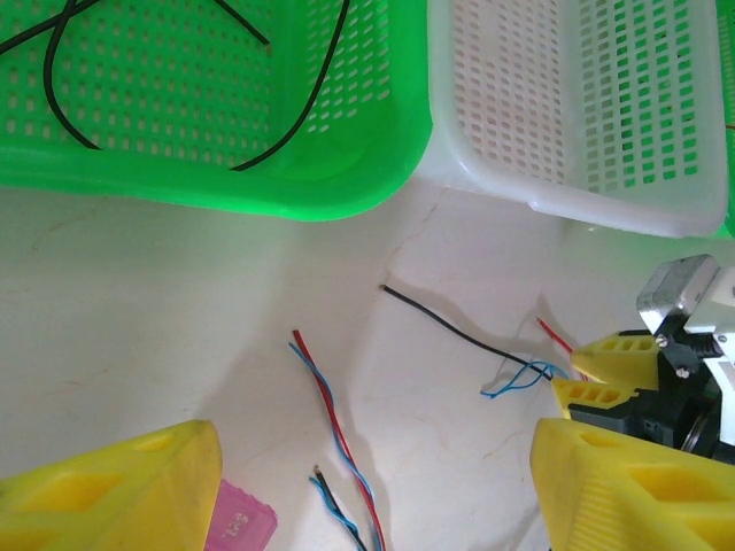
<question>Vertical offset of the green basket at (179, 96) w.r.t. gripper axis, end-effector frame. (Unit: millimetres) Roughly is fine. Leave out the unit. Positive means down.</question>
<answer>-54</answer>
<question>gripper has to go right for the green basket at (179, 96)? (yes/no)</question>
<answer>no</answer>
<question>need to line up on the white basket at (578, 108), how much each way
(Unit: millimetres) Roughly is fine. Leave out the unit. Use signs: + is right and down.</question>
<answer>181, -33</answer>
